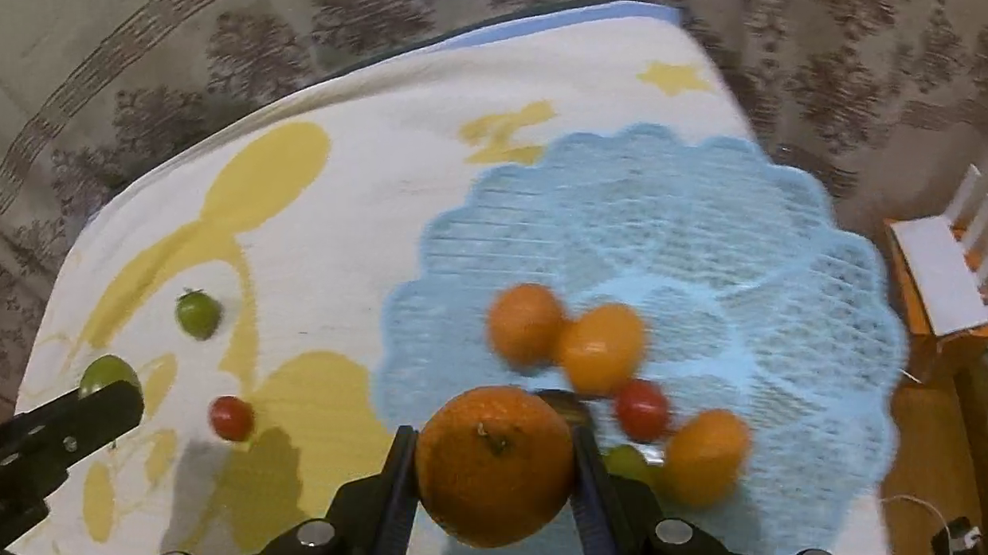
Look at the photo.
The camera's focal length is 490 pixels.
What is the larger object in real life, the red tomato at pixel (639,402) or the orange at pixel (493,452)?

The orange

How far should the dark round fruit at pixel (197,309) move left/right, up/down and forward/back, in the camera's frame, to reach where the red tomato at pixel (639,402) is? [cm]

27.8cm to the right; 4.1cm down; 12.5cm back

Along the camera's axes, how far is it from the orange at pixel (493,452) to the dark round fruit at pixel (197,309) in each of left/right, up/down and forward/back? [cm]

21.8cm to the left; 3.5cm up; 21.6cm forward

